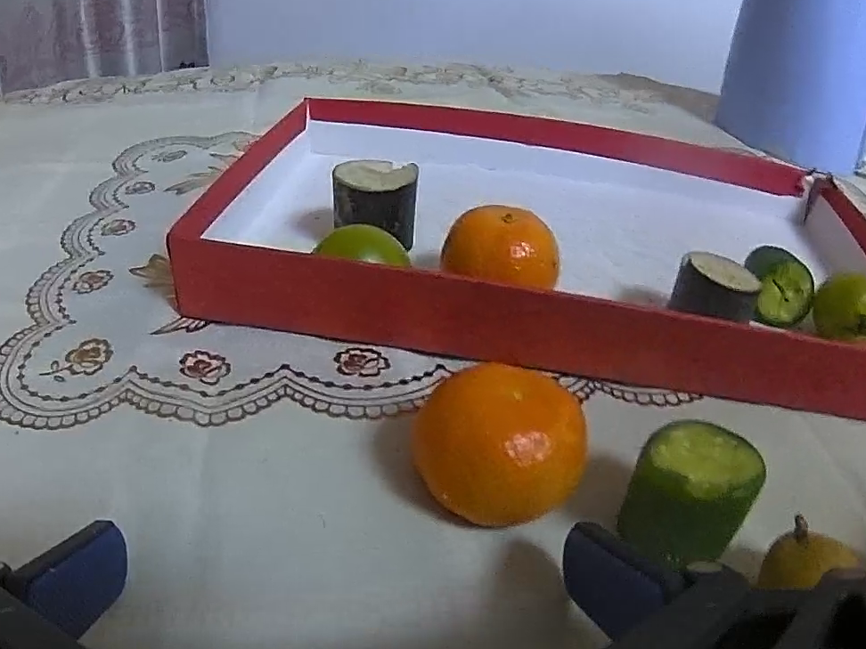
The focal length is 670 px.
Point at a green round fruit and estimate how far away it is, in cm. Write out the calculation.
Pixel: (356, 241)
Endpoints: (325, 237), (404, 248)
Size in pixels = √((404 - 325)² + (248 - 237)²) = 80 px
Real size ≈ 2.7 cm
Depth = focal length · real size / size in pixels = 670 · 2.7 / 80 = 22.6 cm
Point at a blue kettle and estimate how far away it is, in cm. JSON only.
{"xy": [802, 88], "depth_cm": 42.7}
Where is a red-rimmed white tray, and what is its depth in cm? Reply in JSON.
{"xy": [624, 201], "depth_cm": 33.3}
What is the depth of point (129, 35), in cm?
106.3
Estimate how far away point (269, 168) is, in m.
0.31
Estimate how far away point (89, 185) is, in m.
0.35
